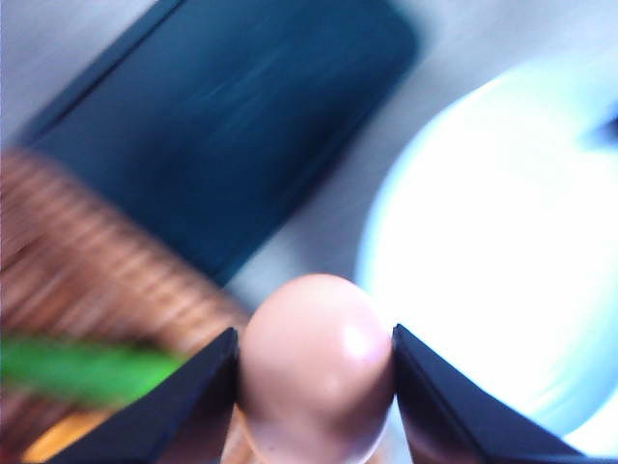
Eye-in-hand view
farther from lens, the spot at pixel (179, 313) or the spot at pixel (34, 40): the spot at pixel (34, 40)
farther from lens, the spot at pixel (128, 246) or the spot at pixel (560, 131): the spot at pixel (560, 131)
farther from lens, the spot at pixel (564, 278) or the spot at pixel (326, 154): the spot at pixel (326, 154)
